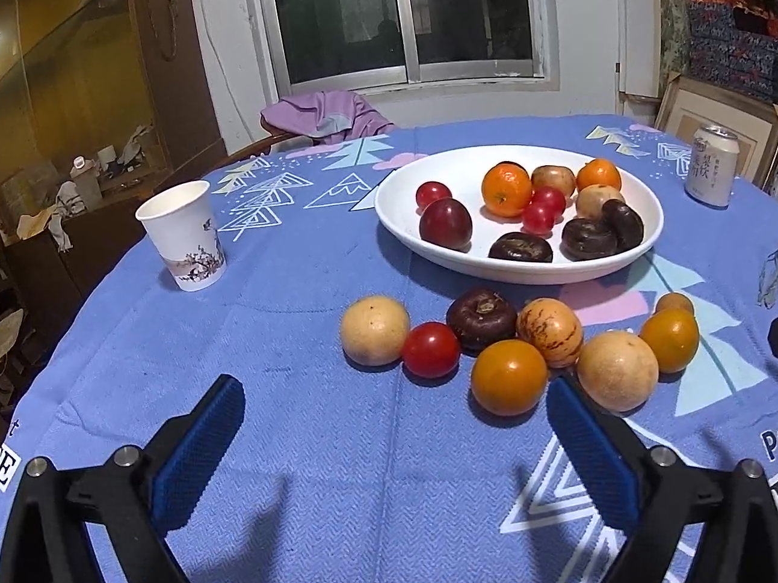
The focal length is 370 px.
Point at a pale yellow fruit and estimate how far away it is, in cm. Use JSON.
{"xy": [375, 330], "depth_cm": 19.9}
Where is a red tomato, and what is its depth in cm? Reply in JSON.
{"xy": [432, 349], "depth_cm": 18.6}
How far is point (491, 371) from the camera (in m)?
0.160
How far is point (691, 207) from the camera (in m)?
0.315
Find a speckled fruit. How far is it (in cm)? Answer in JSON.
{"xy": [549, 331], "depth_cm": 17.2}
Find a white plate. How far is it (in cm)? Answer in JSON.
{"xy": [521, 274], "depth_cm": 21.6}
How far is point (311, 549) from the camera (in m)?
0.124
